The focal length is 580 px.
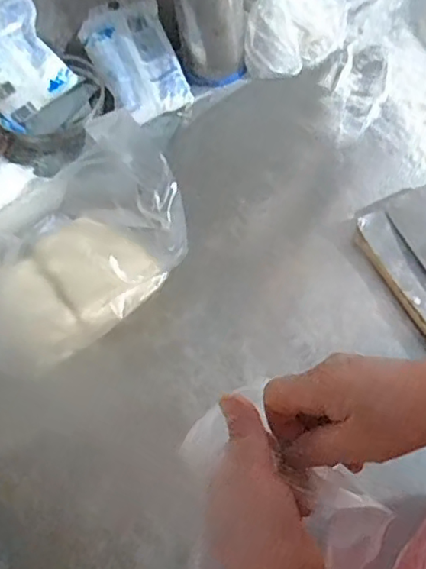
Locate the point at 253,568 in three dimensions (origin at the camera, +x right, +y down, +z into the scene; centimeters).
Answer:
(2.1, 15.0, 28.6)

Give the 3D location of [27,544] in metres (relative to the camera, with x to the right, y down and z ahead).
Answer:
(-0.171, 0.242, 0.526)

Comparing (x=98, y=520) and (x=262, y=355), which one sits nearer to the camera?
(x=98, y=520)

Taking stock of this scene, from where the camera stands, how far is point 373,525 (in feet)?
1.220

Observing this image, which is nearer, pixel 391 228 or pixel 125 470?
pixel 125 470

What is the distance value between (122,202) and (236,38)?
0.338m

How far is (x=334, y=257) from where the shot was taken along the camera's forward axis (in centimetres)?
69.5

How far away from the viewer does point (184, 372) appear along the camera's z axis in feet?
2.027

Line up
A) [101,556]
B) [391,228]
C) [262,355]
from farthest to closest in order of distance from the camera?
[391,228]
[262,355]
[101,556]

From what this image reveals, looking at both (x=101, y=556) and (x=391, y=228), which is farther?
(x=391, y=228)

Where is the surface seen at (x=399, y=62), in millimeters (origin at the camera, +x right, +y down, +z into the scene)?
(277, -319, 882)

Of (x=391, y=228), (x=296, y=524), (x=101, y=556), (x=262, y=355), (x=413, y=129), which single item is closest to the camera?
(x=296, y=524)

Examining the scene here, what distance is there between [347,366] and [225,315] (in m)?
0.339

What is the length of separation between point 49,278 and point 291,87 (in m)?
0.463

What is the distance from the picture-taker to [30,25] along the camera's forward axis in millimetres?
796

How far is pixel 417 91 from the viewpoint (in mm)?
842

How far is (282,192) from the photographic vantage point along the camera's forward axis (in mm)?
751

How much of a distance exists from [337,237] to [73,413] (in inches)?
14.53

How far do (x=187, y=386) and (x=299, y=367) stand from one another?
12.1cm

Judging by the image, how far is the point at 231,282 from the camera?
680 mm

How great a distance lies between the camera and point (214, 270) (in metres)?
0.688

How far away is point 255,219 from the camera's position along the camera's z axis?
732 mm

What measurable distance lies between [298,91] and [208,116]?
0.140m
